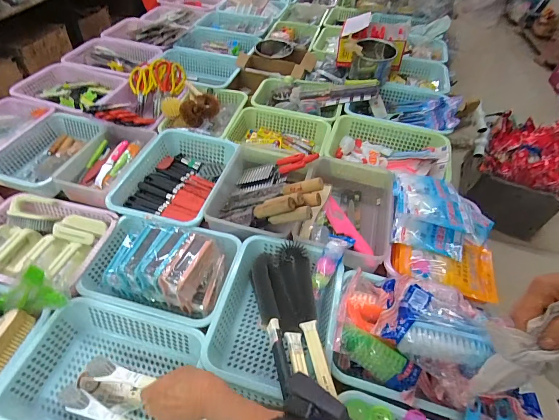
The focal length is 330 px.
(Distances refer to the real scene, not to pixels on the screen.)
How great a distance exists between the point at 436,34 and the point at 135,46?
131.5cm

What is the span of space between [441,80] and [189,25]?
1.175 metres

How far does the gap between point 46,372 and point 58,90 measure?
102.9 centimetres

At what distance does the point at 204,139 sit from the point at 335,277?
0.576 m

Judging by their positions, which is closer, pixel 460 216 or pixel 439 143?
pixel 460 216

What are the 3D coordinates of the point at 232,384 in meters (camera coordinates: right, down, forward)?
(-0.078, 0.284, 0.543)

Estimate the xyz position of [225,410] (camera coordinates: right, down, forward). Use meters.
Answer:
(-0.066, 0.238, 0.395)

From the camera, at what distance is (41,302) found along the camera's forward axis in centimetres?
60.8

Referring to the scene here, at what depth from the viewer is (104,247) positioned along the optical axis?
735mm

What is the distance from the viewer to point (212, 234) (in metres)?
0.758

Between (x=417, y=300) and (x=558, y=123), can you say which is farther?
(x=558, y=123)

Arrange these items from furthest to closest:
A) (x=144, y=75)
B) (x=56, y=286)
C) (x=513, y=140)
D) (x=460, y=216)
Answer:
(x=513, y=140)
(x=144, y=75)
(x=460, y=216)
(x=56, y=286)

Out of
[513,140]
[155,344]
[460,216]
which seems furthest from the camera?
[513,140]

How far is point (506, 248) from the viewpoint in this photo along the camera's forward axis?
5.129 feet

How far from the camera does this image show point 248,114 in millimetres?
1112

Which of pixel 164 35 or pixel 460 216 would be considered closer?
pixel 460 216

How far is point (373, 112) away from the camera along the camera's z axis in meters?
1.180

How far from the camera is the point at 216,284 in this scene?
2.253 ft

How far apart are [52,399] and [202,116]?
2.721ft

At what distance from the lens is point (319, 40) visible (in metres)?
1.497

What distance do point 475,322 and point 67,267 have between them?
0.805 m

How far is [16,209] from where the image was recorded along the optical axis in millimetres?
781

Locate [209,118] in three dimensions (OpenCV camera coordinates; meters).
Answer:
(-0.231, -0.300, 1.088)
